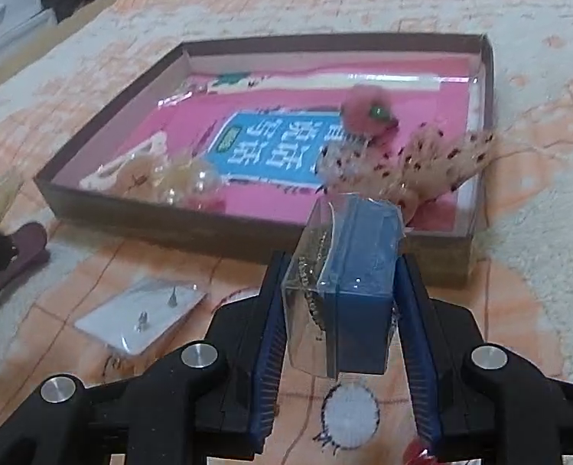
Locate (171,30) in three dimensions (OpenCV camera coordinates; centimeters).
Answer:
(-16.6, -27.2, 59.6)

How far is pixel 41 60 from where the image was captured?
24.84 inches

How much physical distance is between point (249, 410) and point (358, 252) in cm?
5.2

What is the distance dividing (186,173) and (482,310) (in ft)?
0.636

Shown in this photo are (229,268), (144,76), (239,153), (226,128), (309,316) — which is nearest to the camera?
(309,316)

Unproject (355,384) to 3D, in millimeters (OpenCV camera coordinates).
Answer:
(28, 68, 199)

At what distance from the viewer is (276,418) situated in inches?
7.63

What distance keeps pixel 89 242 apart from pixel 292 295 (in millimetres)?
247

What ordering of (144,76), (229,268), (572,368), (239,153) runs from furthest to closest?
(144,76) → (239,153) → (229,268) → (572,368)

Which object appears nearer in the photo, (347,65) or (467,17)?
(347,65)

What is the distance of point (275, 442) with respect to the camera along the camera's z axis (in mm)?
185

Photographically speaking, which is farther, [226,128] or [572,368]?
[226,128]

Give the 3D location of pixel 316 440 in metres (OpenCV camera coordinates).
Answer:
(0.010, 0.088, 0.183)

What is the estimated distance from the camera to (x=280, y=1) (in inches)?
23.11

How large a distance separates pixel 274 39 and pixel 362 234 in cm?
34.4

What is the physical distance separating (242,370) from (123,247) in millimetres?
240

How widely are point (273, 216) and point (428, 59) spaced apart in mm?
197

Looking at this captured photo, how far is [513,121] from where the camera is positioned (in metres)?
0.297

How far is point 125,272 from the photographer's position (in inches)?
11.04

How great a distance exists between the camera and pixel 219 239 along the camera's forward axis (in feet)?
0.855

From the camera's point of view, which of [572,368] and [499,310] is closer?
[572,368]

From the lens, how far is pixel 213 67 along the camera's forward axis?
451mm

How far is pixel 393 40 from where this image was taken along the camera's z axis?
36.6 centimetres
